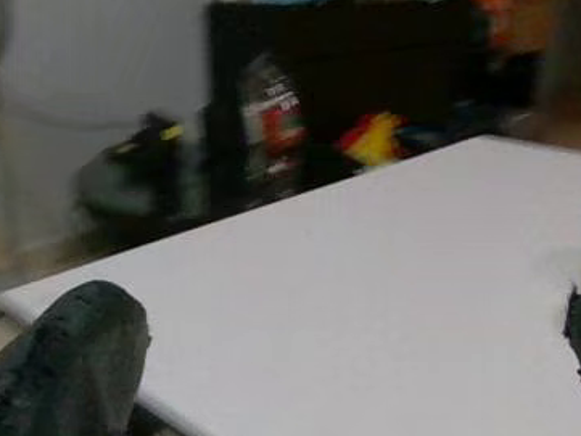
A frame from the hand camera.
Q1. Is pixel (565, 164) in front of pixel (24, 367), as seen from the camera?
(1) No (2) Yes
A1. 1

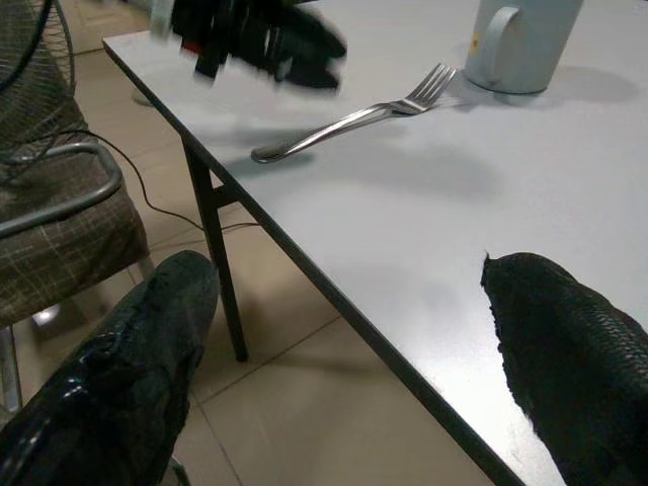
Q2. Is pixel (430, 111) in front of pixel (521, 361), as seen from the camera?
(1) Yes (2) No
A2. 2

